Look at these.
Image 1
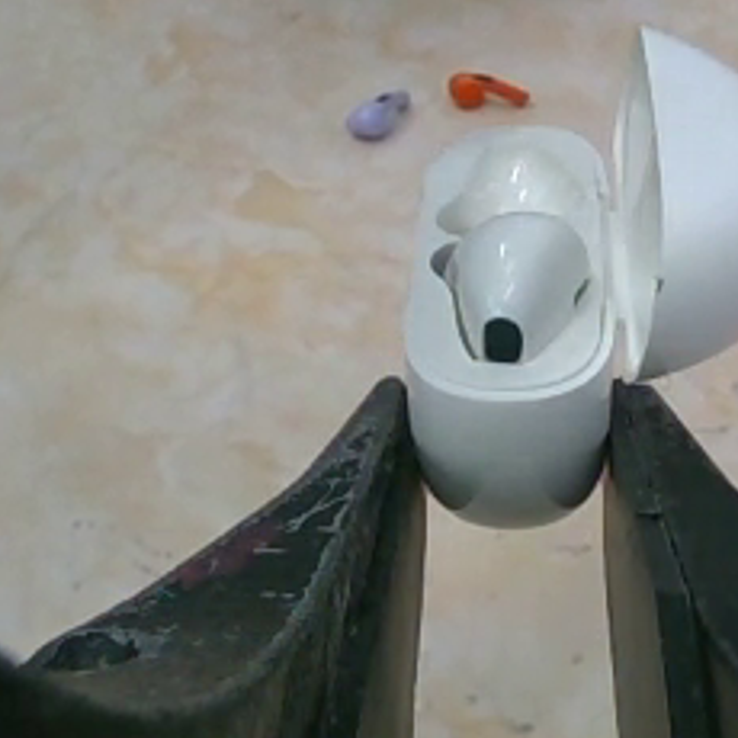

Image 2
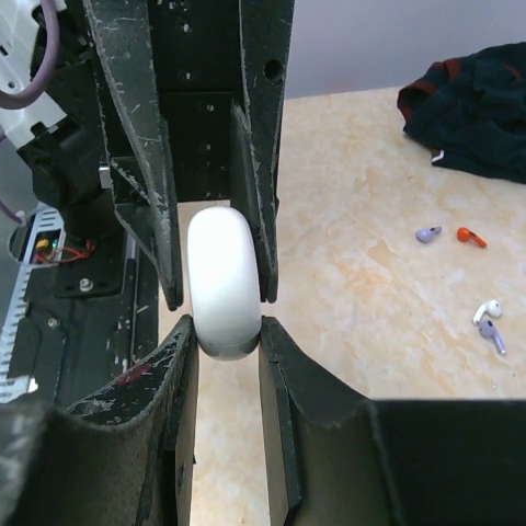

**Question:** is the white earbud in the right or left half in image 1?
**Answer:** right

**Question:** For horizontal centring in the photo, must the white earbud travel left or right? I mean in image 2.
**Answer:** left

